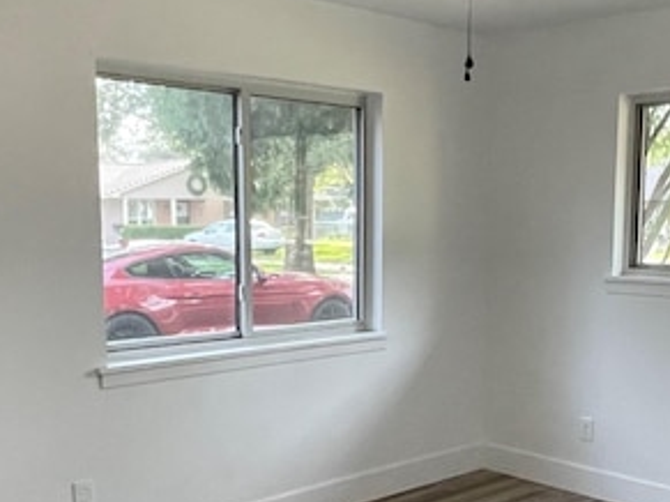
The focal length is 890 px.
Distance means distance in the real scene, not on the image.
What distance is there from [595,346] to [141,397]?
2260 mm

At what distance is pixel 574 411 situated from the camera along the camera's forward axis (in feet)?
14.9

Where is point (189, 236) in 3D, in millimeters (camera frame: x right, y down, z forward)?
(-612, -56, 3848)

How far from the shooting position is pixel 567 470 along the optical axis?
455 centimetres

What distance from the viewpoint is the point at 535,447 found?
4727mm

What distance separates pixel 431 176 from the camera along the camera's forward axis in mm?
4674

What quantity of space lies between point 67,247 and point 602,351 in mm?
2597

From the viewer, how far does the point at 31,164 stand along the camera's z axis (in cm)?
332

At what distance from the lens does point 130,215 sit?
3663mm

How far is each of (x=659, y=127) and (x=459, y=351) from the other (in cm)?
155

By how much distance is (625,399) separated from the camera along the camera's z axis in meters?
4.30

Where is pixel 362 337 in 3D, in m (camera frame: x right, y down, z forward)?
(0.14, 0.43, 4.36)

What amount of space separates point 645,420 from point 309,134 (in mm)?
2138

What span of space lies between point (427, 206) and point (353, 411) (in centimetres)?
114

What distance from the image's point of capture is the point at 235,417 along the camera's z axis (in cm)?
389

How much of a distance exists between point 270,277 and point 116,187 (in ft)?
2.84

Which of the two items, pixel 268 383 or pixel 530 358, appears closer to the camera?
pixel 268 383

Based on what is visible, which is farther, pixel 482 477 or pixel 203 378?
pixel 482 477

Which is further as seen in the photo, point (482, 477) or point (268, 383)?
point (482, 477)

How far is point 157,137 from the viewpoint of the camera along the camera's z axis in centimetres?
376

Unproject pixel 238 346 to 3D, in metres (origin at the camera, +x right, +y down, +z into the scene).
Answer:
(-0.43, 0.43, 3.97)
